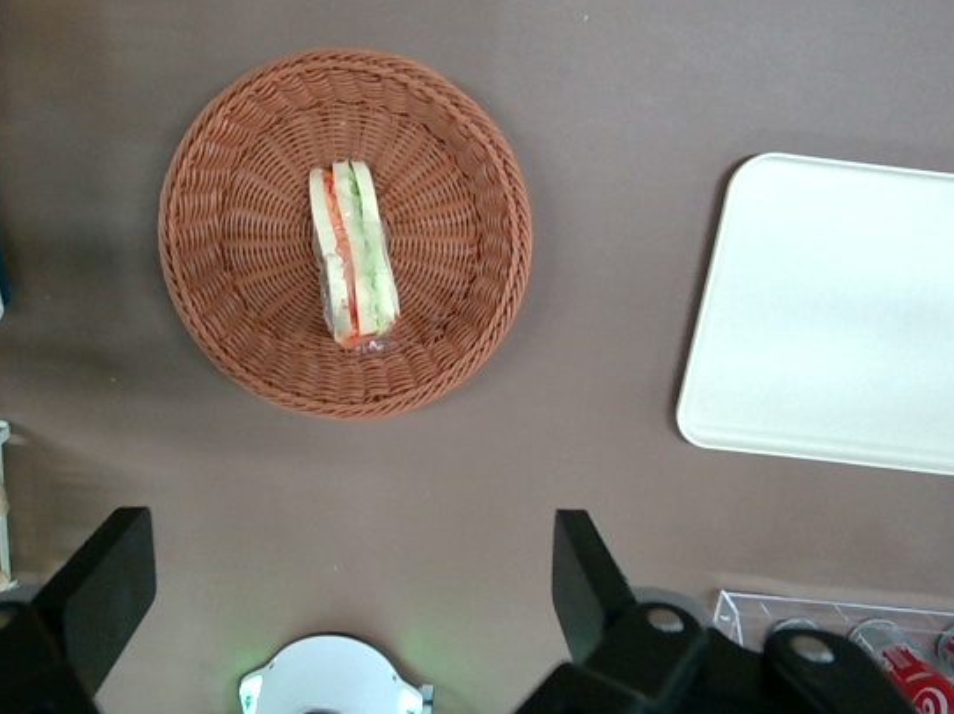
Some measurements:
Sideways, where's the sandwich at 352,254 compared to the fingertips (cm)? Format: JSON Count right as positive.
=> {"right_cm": -2.7}
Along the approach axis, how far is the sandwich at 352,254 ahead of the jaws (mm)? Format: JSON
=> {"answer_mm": 346}
